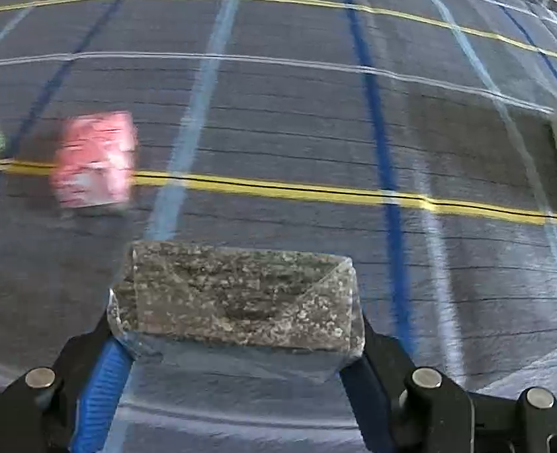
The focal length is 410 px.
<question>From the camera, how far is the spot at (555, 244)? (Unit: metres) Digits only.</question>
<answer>0.186</answer>
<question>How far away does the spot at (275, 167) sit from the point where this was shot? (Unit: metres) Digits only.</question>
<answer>0.200</answer>
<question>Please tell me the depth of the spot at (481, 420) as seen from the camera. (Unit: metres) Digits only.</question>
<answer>0.071</answer>
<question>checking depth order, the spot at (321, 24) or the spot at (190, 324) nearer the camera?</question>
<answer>spot at (190, 324)</answer>
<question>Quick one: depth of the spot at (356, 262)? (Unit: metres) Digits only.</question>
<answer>0.172</answer>
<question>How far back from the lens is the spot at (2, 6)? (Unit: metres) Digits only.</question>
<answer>0.306</answer>
